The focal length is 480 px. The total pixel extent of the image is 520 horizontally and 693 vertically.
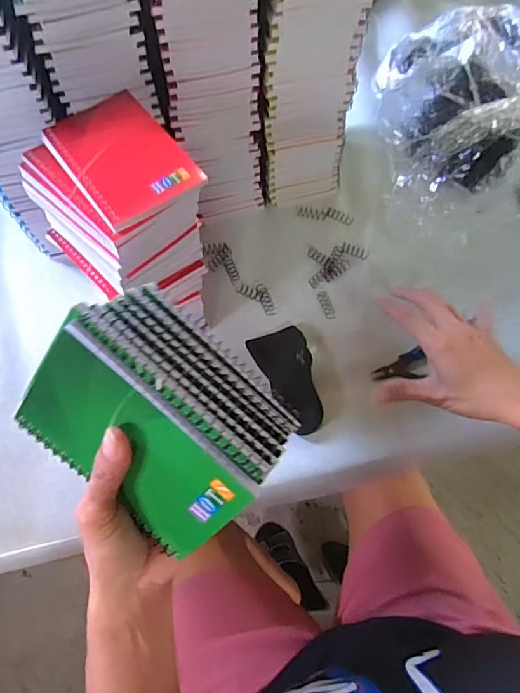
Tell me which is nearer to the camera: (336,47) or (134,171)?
(134,171)

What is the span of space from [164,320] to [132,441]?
7.5cm

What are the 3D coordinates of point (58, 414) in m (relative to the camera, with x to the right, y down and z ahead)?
(-0.114, 0.039, 0.266)

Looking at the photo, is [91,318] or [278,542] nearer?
[91,318]

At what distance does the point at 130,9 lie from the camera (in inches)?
15.72

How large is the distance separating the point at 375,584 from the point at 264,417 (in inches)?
15.06

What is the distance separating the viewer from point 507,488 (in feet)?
3.893

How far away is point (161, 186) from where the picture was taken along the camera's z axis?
1.172 ft

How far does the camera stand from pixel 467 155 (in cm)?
45.9

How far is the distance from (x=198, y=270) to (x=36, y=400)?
8.74 inches

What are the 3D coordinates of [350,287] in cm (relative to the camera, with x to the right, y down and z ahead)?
(10.2, -6.6, 54.5)

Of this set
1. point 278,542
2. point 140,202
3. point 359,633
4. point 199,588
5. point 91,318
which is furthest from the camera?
point 278,542

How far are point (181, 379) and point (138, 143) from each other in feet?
0.732

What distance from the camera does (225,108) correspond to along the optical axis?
0.487 m

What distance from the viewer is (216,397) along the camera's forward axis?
26.3 centimetres

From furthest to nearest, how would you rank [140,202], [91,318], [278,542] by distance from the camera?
1. [278,542]
2. [140,202]
3. [91,318]

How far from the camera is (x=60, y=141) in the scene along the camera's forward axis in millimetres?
385

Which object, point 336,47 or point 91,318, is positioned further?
point 336,47

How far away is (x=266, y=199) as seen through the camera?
605mm

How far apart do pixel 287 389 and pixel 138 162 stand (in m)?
0.249

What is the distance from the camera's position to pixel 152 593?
0.939 ft

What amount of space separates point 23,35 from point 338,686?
0.538m

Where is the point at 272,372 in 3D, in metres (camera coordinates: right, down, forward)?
(0.013, 0.028, 0.494)
